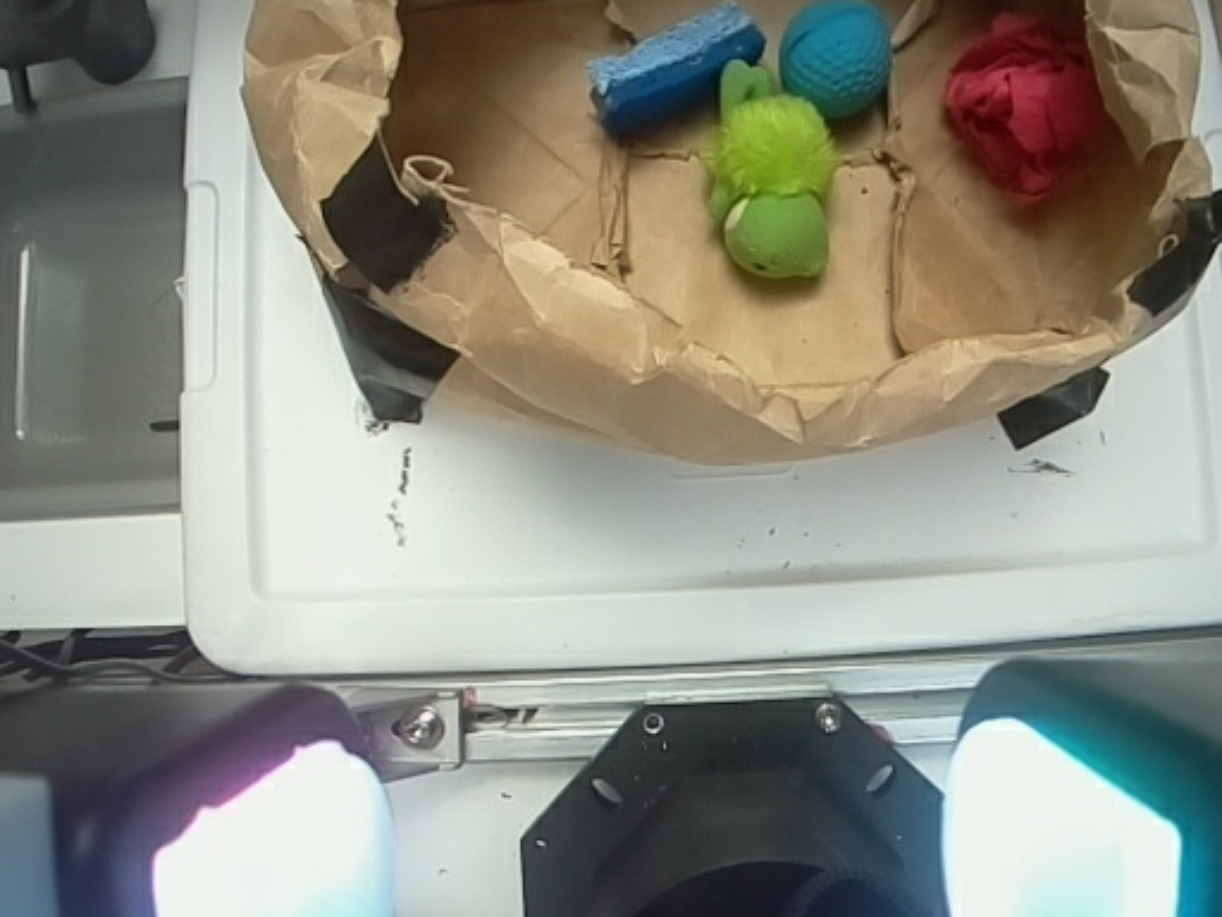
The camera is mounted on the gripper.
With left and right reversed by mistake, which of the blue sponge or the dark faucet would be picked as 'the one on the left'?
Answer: the blue sponge
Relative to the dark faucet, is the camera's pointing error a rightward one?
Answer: yes
